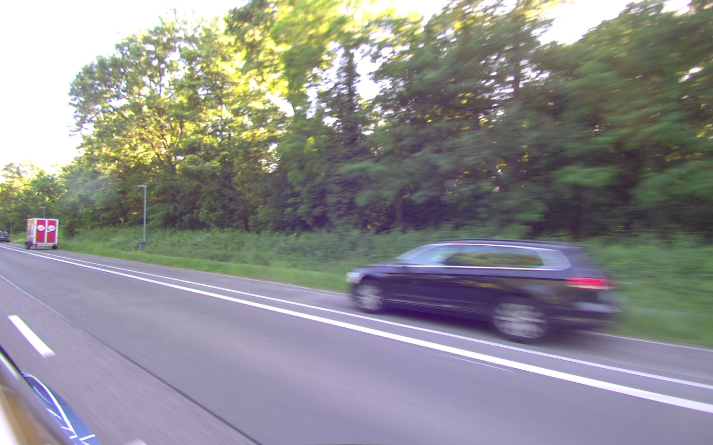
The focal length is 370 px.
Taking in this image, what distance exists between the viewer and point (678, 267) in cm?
928

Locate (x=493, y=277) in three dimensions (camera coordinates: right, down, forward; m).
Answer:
(2.14, 0.83, 5.55)

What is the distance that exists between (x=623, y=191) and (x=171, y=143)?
4393cm

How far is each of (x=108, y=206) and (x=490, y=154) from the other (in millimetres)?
44935

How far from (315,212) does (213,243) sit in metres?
8.03

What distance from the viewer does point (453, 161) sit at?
46.8 feet

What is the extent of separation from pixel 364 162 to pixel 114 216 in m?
44.8

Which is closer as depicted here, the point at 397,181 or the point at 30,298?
the point at 30,298

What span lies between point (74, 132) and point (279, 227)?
27560mm

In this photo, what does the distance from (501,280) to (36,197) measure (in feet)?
289

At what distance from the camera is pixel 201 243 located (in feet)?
81.5

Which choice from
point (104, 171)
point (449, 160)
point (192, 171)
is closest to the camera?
point (449, 160)

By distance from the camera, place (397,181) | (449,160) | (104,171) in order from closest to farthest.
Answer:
1. (449,160)
2. (397,181)
3. (104,171)

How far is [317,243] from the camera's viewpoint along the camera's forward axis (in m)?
17.7

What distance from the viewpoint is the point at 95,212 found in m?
48.1

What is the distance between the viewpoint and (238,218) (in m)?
33.5

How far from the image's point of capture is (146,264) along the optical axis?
18.2 metres

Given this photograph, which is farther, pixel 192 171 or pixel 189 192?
pixel 189 192

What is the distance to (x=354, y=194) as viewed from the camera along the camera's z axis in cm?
1913

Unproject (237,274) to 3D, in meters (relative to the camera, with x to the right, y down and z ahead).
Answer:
(-4.24, 1.95, 13.89)

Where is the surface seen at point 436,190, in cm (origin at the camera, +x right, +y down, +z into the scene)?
(358, -124, 1549)

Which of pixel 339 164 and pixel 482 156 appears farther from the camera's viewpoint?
pixel 339 164

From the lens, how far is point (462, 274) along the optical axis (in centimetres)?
576
